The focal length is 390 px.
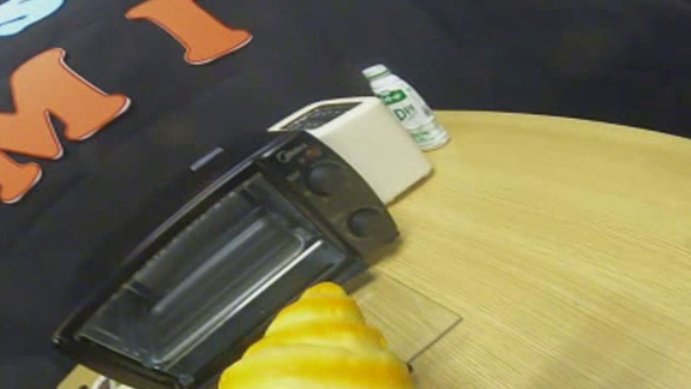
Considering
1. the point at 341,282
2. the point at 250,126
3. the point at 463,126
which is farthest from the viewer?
the point at 250,126

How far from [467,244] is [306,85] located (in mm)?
657

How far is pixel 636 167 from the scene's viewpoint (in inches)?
13.94

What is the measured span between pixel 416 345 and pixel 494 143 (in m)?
0.347

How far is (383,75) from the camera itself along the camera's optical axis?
576 millimetres

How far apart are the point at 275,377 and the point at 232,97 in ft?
2.668

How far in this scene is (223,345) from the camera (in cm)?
37.5

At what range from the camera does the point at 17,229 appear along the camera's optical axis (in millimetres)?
651

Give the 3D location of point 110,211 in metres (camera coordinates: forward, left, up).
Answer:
(0.759, 0.507, -0.012)

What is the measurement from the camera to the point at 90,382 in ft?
1.905

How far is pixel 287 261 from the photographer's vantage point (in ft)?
1.307

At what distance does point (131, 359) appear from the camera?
1.103 feet

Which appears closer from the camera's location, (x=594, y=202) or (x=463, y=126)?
(x=594, y=202)

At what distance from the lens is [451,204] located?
45.5 cm

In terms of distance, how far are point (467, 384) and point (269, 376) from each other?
20.2cm

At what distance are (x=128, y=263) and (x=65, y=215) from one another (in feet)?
1.871

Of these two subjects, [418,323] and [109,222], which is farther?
[109,222]

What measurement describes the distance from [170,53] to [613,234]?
33.51 inches

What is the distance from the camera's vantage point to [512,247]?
0.354m

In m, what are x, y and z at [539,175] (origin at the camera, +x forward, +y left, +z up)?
(0.423, -0.223, 0.038)

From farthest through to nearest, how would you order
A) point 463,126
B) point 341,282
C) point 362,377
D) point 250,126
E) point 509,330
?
point 250,126 → point 463,126 → point 341,282 → point 509,330 → point 362,377

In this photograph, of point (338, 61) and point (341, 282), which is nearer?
point (341, 282)

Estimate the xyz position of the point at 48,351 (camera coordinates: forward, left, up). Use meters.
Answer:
(0.719, 0.767, -0.395)
